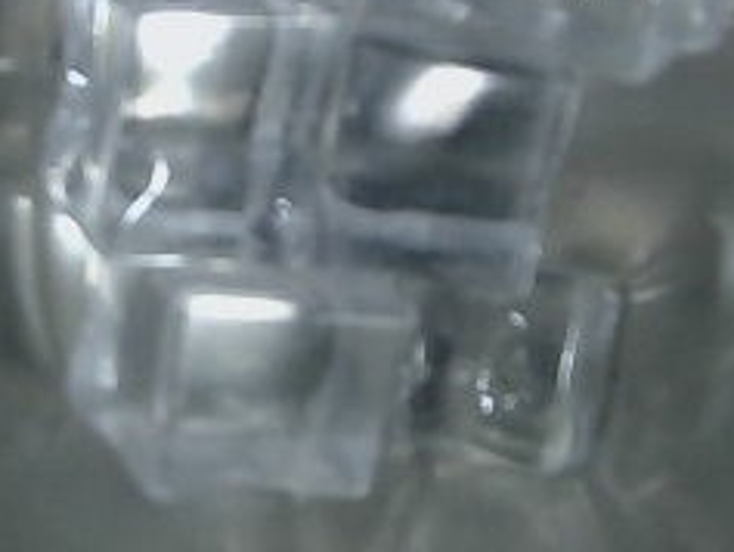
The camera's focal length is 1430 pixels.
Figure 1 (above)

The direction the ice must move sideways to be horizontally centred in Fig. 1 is right.
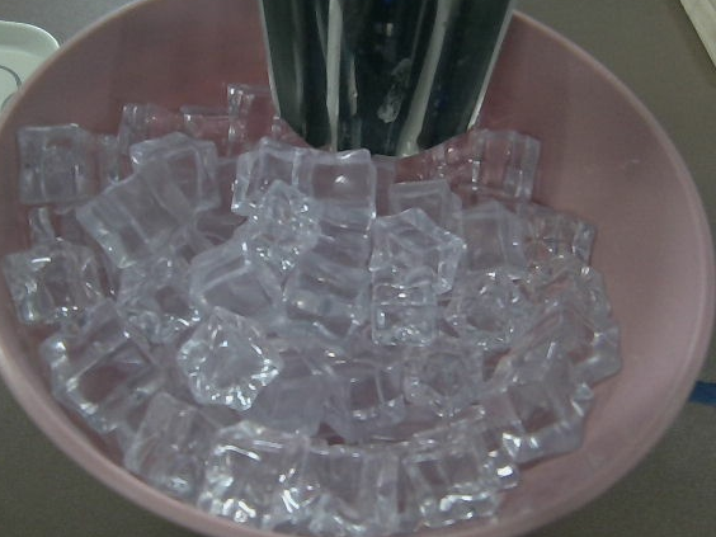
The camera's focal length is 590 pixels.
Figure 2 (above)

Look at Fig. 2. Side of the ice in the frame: left.
